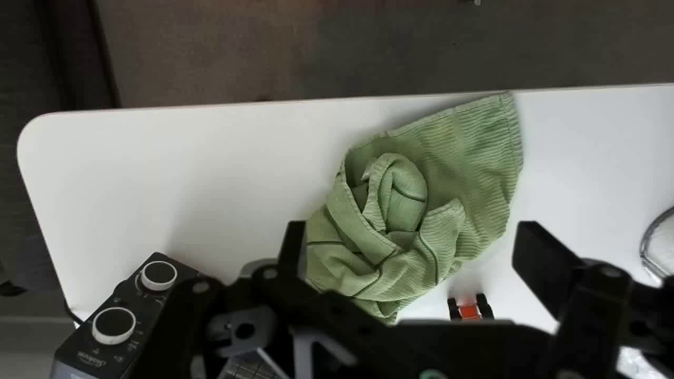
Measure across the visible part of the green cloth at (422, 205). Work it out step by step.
Real span: about 20.2 cm
Opposite edges: (369, 138), (467, 260)
Span in pixels = sqrt((467 - 369)^2 + (260 - 138)^2) = 156 px
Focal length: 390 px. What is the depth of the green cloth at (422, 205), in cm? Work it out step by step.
Distance from the camera = focal length * real span / span in pixels = 390 * 20.2 / 156 = 50.5 cm
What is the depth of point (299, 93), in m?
1.262
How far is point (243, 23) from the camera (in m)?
1.211
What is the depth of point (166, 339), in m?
0.088
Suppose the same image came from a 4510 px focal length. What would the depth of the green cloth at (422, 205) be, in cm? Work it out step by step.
Distance from the camera = focal length * real span / span in pixels = 4510 * 20.2 / 156 = 584.0 cm
